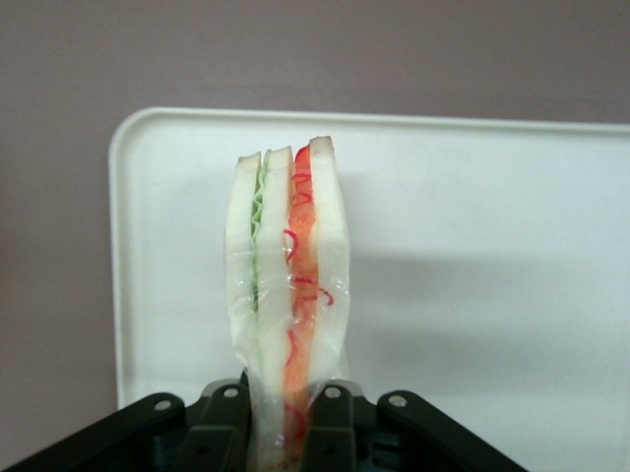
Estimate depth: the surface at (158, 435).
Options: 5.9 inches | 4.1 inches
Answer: 4.1 inches
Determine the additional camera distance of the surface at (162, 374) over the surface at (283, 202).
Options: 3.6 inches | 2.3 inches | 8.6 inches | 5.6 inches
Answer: 5.6 inches
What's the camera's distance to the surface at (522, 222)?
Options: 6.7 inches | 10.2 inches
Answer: 10.2 inches
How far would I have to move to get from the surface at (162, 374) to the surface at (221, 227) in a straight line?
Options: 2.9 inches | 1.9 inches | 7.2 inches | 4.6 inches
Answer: 4.6 inches
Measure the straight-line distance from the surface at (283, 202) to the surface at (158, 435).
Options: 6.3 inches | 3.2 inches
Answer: 3.2 inches
